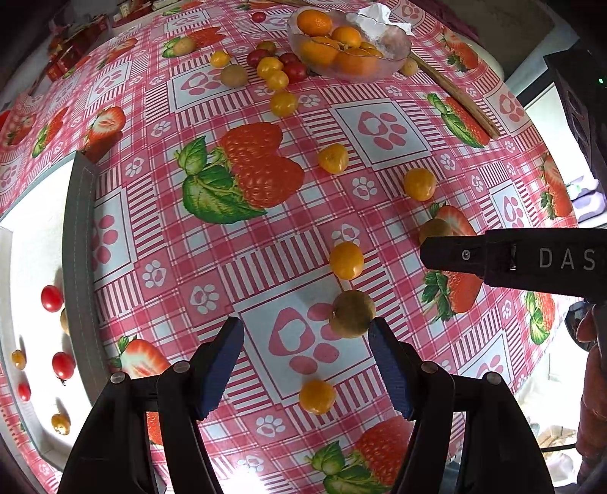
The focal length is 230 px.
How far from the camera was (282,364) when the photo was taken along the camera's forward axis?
0.439 ft

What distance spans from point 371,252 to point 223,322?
4.14 inches

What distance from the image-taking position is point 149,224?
13.8 cm

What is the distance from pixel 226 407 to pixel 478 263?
0.168m

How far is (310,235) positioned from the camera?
0.490ft

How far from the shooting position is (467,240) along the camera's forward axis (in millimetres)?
98

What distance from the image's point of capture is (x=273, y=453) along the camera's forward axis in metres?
0.121

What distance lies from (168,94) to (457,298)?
0.319 m

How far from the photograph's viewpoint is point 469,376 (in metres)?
0.145

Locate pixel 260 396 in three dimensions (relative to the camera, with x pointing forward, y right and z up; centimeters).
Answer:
(12.9, -2.9, -8.6)

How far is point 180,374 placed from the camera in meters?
0.067

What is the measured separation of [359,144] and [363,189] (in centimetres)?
4.1

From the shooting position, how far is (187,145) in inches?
5.93

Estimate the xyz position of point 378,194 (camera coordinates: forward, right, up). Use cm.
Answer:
(16.0, 5.3, 4.7)

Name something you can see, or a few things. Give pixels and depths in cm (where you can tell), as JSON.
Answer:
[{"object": "yellow cherry tomato", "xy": [346, 260], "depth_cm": 13.2}, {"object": "grey-rimmed white tray", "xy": [78, 243]}, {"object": "brown longan", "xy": [353, 314], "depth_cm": 12.3}]

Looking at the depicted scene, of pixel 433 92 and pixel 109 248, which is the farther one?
pixel 433 92

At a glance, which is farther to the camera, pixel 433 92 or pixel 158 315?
pixel 433 92

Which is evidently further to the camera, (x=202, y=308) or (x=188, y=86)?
(x=188, y=86)
